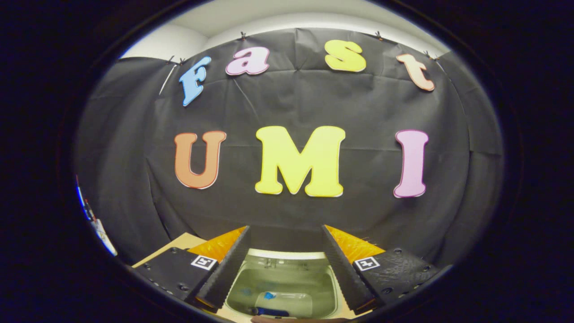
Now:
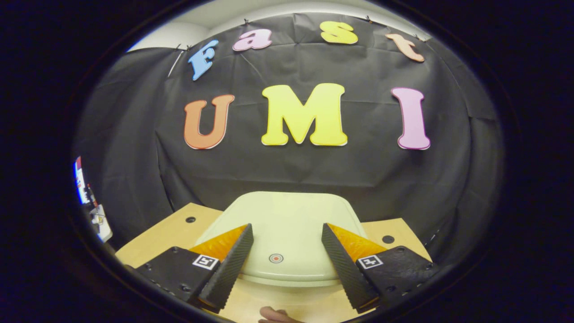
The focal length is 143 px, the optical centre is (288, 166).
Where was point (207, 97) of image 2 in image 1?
[198, 130]
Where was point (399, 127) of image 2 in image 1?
[397, 176]
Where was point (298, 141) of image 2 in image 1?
[293, 192]
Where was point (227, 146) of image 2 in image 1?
[220, 188]
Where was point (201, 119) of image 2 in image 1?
[191, 155]
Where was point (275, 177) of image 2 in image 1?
[268, 222]
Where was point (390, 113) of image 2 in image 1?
[390, 162]
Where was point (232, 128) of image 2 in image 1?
[225, 170]
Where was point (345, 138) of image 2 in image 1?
[341, 190]
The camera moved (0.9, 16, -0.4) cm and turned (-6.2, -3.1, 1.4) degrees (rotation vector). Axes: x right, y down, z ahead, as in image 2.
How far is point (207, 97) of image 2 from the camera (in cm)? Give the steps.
Same point in image 1: (198, 130)
Lens distortion: too large to triangulate
Depth by eye ≈ 56.6 cm
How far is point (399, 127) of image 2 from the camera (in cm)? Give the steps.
Same point in image 1: (397, 176)
Lens distortion: too large to triangulate
Depth by eye ≈ 41.3 cm
